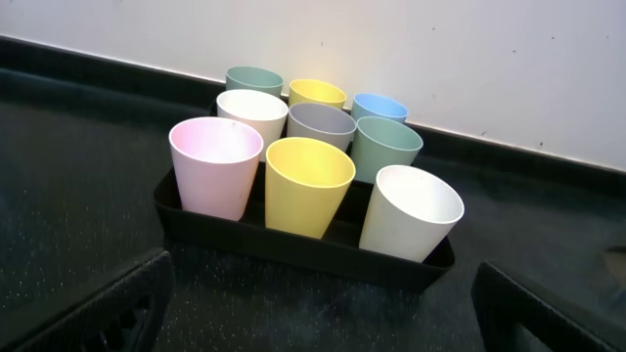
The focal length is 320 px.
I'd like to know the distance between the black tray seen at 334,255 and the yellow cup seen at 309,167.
8.5 centimetres

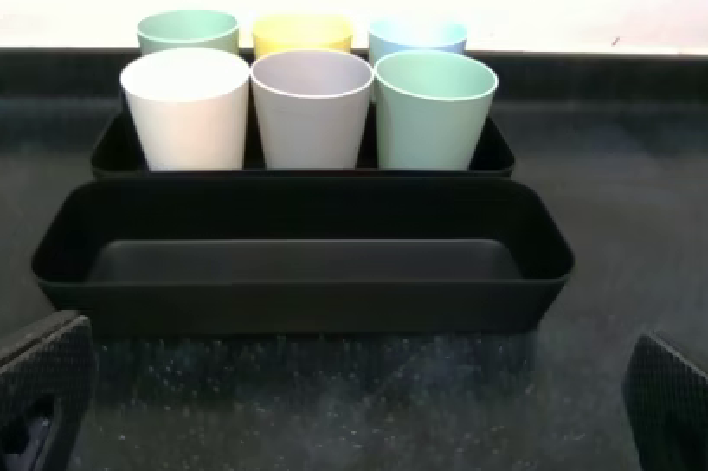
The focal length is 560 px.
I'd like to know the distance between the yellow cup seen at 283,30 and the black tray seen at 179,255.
20.5 centimetres

